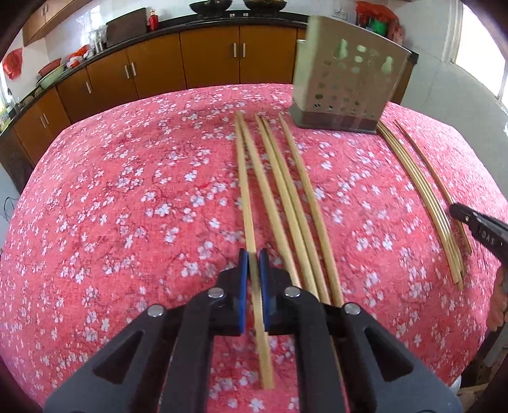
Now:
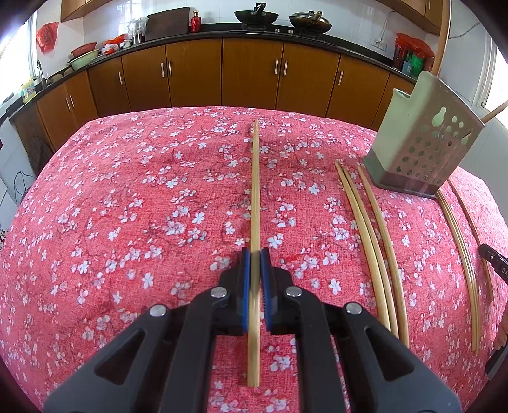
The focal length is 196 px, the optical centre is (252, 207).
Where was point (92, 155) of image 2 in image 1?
[68, 153]
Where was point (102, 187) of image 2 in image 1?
[76, 171]
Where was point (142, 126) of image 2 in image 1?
[104, 122]
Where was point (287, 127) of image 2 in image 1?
[218, 97]
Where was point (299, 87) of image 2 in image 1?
[260, 66]
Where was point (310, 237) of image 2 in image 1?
[220, 169]
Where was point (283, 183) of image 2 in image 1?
[203, 137]
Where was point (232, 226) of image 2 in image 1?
[160, 171]
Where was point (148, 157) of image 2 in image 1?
[108, 142]
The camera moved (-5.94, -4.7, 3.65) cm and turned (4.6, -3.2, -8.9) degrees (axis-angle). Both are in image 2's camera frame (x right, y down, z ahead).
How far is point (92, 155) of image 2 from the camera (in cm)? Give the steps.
Same point in image 1: (68, 153)
Lens distortion: too large to triangulate
Estimated depth ≈ 19.1 cm
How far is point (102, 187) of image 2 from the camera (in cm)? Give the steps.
Same point in image 1: (76, 171)
Lens distortion: too large to triangulate
Estimated depth ≈ 15.6 cm
